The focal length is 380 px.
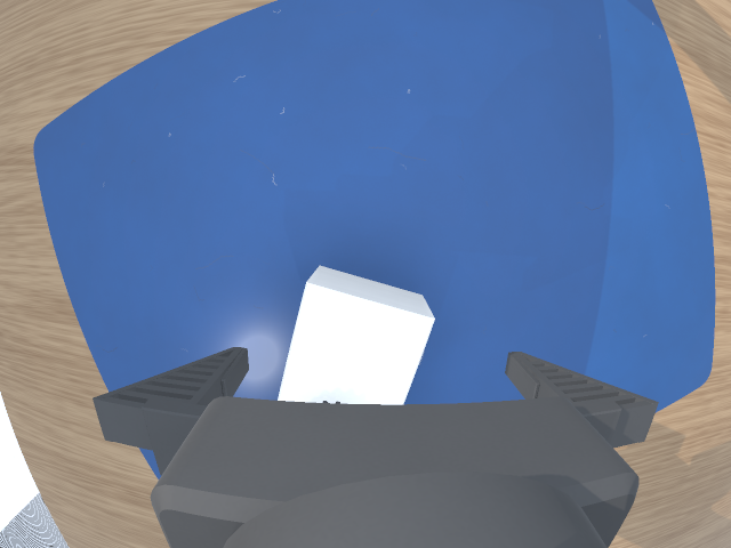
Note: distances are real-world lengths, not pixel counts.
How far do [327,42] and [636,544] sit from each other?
0.48 m

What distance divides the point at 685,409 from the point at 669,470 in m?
0.07

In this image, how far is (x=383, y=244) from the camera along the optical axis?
0.19m

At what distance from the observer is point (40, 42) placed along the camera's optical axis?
0.533 ft

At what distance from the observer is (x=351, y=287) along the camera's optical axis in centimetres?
16.4

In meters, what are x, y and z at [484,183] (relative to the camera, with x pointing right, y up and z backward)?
(0.060, 0.046, -0.181)

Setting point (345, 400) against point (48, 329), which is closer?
point (345, 400)

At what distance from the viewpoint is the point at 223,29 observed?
0.17m

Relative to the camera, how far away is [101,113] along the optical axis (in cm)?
17.5

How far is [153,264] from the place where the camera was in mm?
191

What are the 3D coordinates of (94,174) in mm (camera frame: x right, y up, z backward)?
(-162, 60, -182)

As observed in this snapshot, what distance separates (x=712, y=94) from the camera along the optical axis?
0.535 feet

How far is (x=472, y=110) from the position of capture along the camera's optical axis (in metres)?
0.17

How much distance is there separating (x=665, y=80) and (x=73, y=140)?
372mm

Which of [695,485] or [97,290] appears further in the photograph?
[695,485]

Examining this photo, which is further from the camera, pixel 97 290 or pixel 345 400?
pixel 97 290

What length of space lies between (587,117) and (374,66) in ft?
0.39

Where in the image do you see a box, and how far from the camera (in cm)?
[354, 341], 15.4 cm
